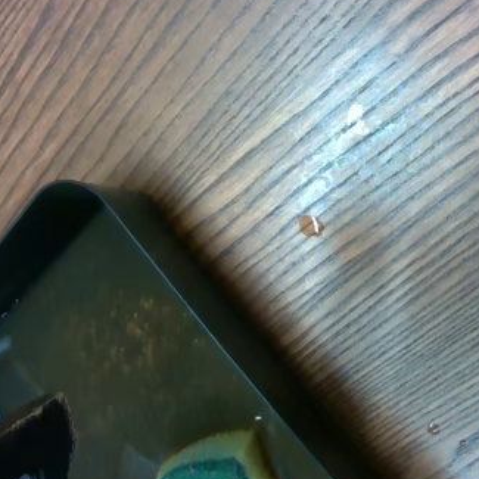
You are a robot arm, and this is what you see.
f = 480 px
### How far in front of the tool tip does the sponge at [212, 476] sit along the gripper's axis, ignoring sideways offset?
Something like 0.084 meters.

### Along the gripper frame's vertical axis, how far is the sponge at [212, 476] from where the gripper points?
It's 0.119 meters down in the gripper's frame.

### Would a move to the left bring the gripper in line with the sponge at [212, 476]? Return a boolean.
True

